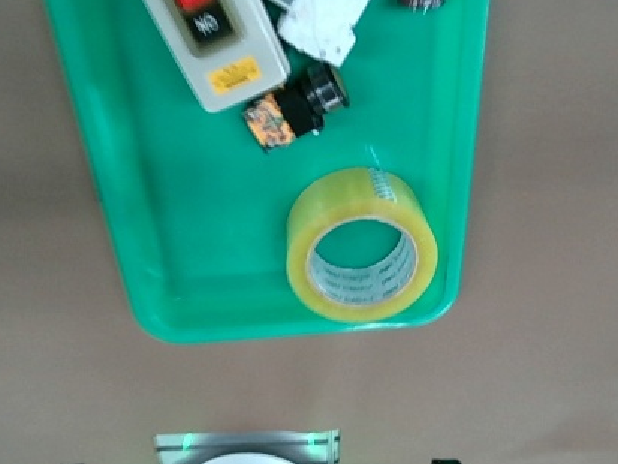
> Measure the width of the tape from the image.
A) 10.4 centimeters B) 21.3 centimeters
A) 10.4 centimeters
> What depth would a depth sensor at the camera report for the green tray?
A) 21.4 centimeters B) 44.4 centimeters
B) 44.4 centimeters
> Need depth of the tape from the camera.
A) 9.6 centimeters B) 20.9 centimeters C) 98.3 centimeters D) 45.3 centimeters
D) 45.3 centimeters
